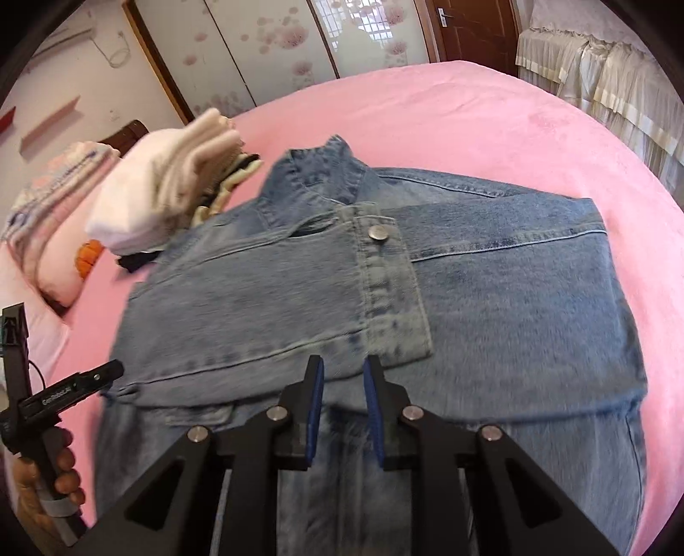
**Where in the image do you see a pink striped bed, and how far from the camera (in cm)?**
I can't find the pink striped bed in this picture.

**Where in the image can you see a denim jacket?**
column 384, row 291

